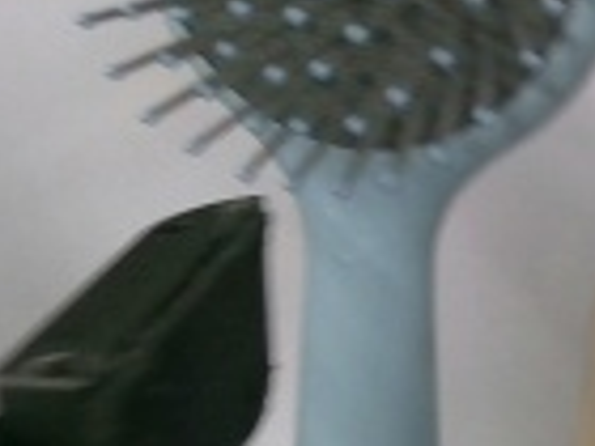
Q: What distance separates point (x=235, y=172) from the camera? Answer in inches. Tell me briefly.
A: I'd estimate 14.9 in.
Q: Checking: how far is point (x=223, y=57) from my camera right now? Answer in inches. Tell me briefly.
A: Estimated at 4.9 in.
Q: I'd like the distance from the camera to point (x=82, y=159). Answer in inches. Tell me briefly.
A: The camera is 15.6 in from point (x=82, y=159).
